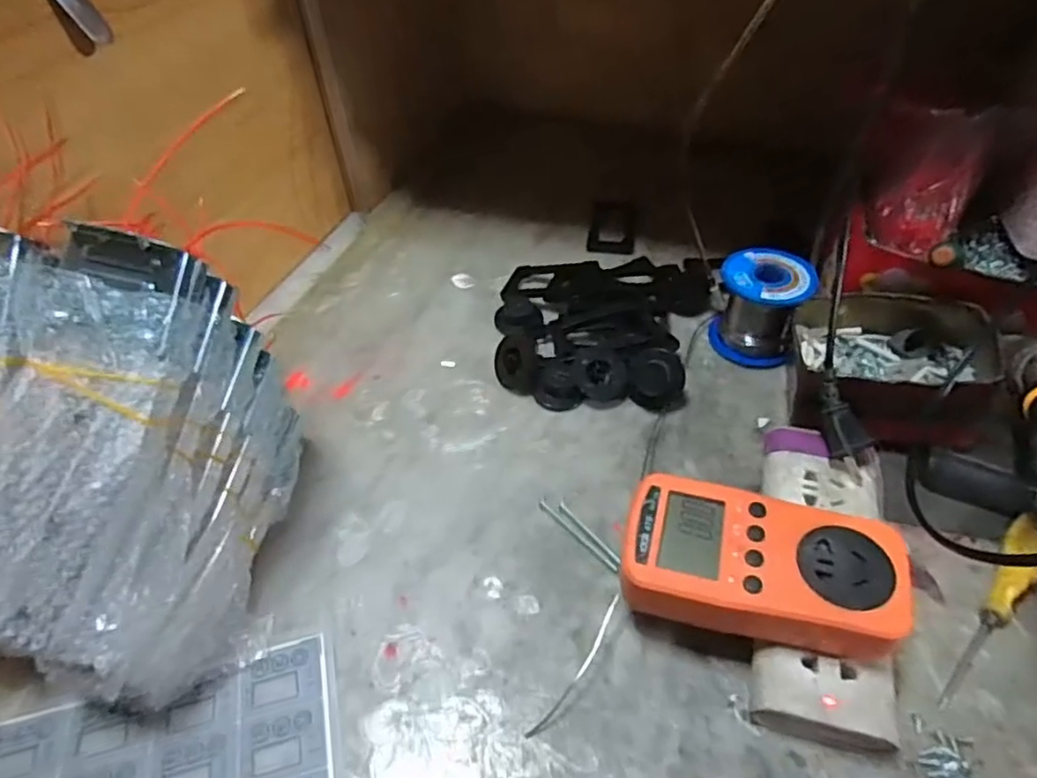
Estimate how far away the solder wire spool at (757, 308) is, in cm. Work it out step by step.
Opposite edges: (761, 247), (761, 369)
Actual size: about 8.9 cm
Size in the image = 369 - 247 = 122 px
Focal length: about 640 px
Depth = focal length * actual size / size in the image = 640 * 8.9 / 122 = 46.7 cm
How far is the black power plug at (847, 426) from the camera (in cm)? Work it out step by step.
Opposite edges: (823, 378), (870, 461)
Actual size: about 5.6 cm
Size in the image = sqrt((870 - 823)^2 + (461 - 378)^2) = 95 px
Depth = focal length * actual size / size in the image = 640 * 5.6 / 95 = 37.7 cm
